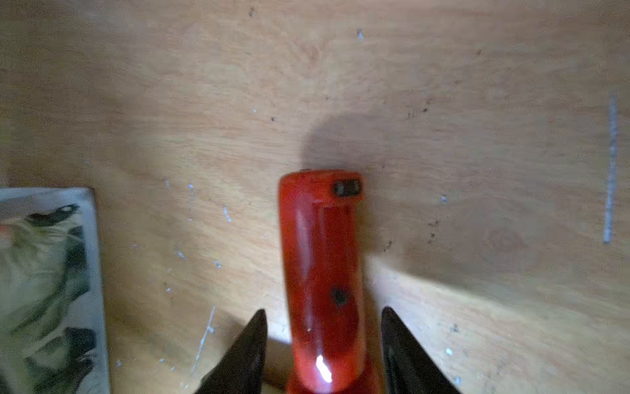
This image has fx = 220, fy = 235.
<question>depth from camera for the surface at <351, 153>
Use centimetres.</question>
<answer>That's 11.4 cm.</answer>
<question>Who is nearer to the camera, the table seen at <197, 131> or the surface at <491, 36>?</question>
<answer>The surface at <491, 36> is nearer.</answer>
<question>Of the surface at <531, 315> and the surface at <233, 285>, which one is farther from the camera?</question>
<answer>The surface at <233, 285> is further away.</answer>
<question>Quick one: depth of the surface at <273, 210>, in centimetres?</question>
<answer>Around 13.1 cm.</answer>
<question>Estimate the real-world distance between the surface at <553, 258> and the table seen at <197, 131>. Use centimetres.</question>
<answer>Somewhere around 19.3 cm.</answer>
<question>Say the depth of the surface at <403, 235>. Use centimetres.</question>
<answer>Somewhere near 11.0 cm.</answer>
